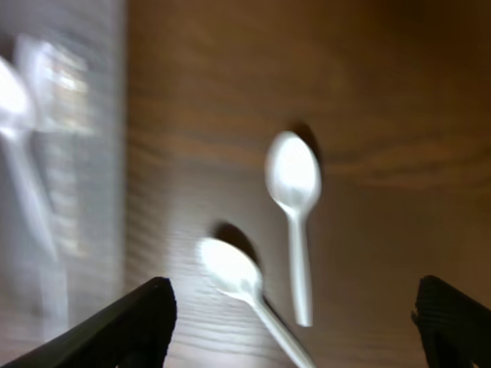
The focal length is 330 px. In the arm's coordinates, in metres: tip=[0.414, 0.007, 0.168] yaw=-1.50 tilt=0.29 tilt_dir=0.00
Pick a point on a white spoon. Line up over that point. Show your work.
White spoon: pixel (294, 183)
Going straight down, the gripper lands at: (285, 195)
Offset right in the image ≈ 0.007 m
Offset up in the image ≈ 0.011 m
Image right, in the arm's axes = (cos(yaw), sin(yaw)) = (cos(-1.50), sin(-1.50)) = (0.071, -0.997)
Image up, in the arm's axes = (-sin(yaw), cos(yaw)) = (0.997, 0.071)
Move = offset right × image right + offset up × image up = 0.007 × (0.071, -0.997) + 0.011 × (0.997, 0.071) = (0.011, -0.006) m
Goal = tip + move = (0.414, 0.007) + (0.011, -0.006) = (0.425, 0.001) m
Distance to move = √(0.011² + (-0.006)²) = 0.013 m
Lined up already (within 0.02 m)? 0.013 < 0.02, so yes
